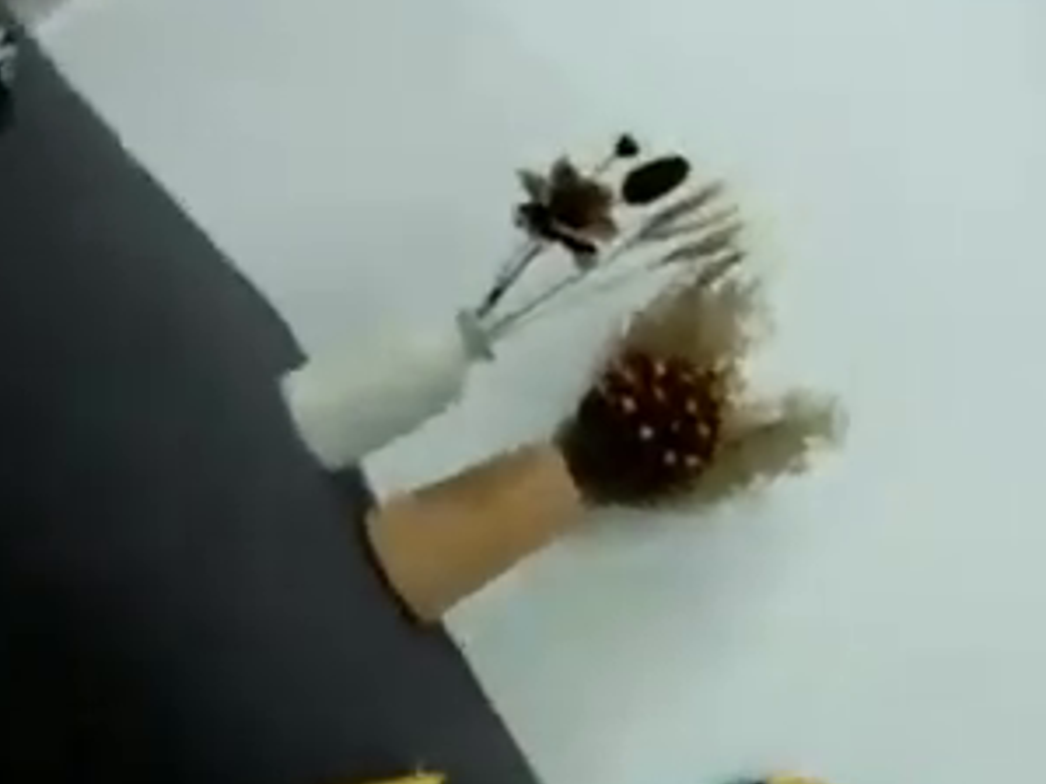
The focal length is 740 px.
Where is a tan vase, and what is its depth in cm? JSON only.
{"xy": [442, 540], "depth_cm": 45.4}
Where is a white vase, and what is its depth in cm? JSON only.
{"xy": [355, 400], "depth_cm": 43.9}
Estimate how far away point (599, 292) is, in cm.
63.9
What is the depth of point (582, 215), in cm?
42.3
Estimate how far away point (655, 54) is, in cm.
68.5
